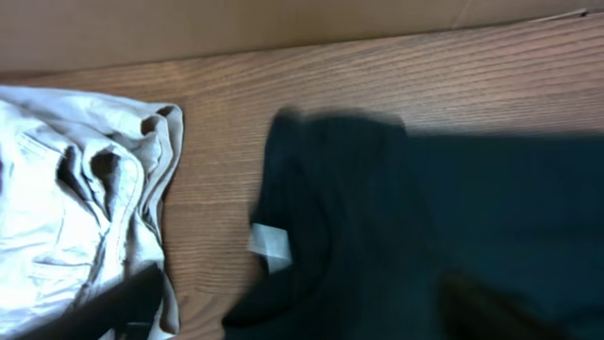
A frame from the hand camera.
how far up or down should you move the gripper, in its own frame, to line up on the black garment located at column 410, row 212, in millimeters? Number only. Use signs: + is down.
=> 86
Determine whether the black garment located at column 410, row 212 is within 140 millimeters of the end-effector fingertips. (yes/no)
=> No.
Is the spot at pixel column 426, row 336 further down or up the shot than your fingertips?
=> Down.
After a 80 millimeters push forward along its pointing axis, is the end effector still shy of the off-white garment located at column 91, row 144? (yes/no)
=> Yes.
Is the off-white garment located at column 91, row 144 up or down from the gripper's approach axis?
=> down
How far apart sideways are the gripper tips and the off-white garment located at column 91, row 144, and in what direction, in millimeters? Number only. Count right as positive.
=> -187
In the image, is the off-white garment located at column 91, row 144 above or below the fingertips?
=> Above.
